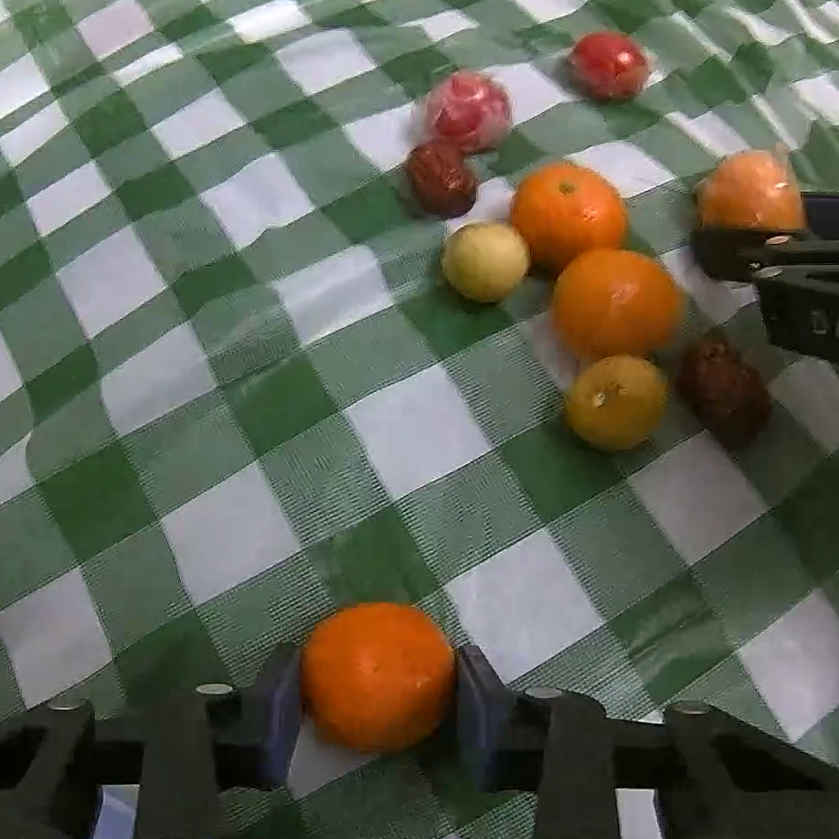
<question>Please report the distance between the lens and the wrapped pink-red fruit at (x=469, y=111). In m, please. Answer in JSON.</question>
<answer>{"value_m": 0.212}</answer>
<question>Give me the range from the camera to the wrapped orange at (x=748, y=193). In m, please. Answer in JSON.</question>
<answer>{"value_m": 0.186}</answer>
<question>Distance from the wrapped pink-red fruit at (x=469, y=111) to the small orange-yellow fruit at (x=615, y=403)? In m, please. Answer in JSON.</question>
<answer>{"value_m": 0.122}</answer>
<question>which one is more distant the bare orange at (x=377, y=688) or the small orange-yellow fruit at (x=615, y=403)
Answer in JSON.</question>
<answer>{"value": "small orange-yellow fruit"}</answer>
